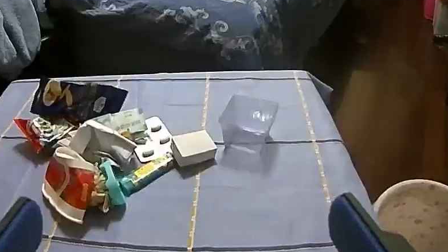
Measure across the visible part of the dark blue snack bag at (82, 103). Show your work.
Physical size ≈ 13.4 cm
Edge pixels: (32, 99), (121, 107)
Apparent size = √((121 - 32)² + (107 - 99)²) = 89 px
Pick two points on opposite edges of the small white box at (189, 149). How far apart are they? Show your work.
Physical size ≈ 5.7 cm
Edge pixels: (172, 153), (215, 144)
Apparent size = √((215 - 172)² + (153 - 144)²) = 44 px
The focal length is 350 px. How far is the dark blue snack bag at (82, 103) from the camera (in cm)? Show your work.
Depth = focal length · physical size / apparent size = 350 · 13.4 / 89 = 52.7 cm
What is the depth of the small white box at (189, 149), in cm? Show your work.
Depth = focal length · physical size / apparent size = 350 · 5.7 / 44 = 45.3 cm
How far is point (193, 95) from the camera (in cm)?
57.9
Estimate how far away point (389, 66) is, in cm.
159.1
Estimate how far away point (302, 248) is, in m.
0.332
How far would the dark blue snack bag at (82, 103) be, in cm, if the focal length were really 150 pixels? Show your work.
Depth = focal length · physical size / apparent size = 150 · 13.4 / 89 = 22.6 cm
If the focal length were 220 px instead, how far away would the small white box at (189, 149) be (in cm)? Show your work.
Depth = focal length · physical size / apparent size = 220 · 5.7 / 44 = 28.5 cm
